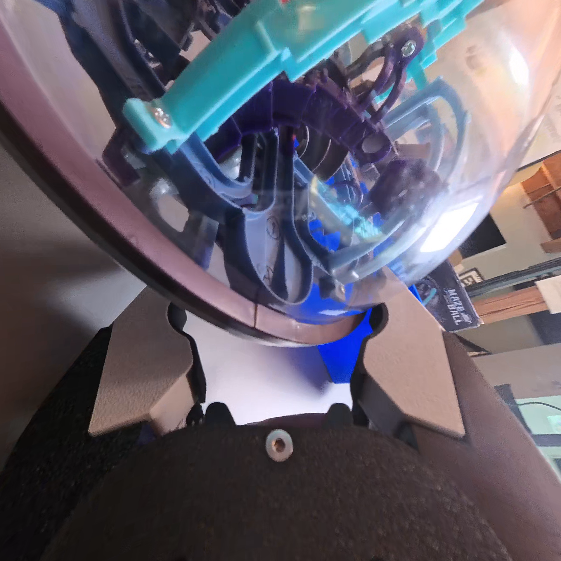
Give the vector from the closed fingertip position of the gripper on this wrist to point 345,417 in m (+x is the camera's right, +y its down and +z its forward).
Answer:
(0.016, 0.048, -0.095)

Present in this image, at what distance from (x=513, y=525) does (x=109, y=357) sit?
0.333ft

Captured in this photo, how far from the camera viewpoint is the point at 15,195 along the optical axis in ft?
0.352

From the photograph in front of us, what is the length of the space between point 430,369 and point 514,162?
0.061 metres

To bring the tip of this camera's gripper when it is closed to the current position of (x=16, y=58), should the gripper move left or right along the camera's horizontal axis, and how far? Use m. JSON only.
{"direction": "left", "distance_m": 0.042}

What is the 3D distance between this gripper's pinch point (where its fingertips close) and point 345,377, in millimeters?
172

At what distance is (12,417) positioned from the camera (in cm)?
8.3

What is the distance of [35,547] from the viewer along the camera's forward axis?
0.131ft

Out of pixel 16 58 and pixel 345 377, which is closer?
pixel 16 58

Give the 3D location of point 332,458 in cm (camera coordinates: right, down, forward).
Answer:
(1.1, 3.6, 4.7)

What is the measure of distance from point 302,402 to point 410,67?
0.224 metres

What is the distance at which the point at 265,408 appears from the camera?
0.573 feet

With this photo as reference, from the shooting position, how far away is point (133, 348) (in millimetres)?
76

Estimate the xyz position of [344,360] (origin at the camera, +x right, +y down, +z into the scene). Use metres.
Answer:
(0.068, 0.086, 0.251)

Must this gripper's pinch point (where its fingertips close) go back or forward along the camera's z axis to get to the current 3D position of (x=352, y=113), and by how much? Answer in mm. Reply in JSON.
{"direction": "back", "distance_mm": 95}

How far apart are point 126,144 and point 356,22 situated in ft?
0.158

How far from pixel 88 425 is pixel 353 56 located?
0.115m

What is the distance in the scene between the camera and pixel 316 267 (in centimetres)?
6.8

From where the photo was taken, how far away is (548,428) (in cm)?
341.6

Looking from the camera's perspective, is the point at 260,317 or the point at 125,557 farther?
the point at 260,317

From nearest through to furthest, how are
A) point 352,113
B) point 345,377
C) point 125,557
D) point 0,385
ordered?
point 125,557 < point 352,113 < point 0,385 < point 345,377

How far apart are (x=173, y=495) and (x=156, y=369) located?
34 millimetres

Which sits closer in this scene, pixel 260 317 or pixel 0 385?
pixel 260 317

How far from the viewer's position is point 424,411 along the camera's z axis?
60mm

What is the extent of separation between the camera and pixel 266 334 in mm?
64

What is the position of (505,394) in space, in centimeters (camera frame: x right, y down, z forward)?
(186.8, 94.5, 195.0)

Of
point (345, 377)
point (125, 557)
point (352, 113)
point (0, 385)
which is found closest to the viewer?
point (125, 557)
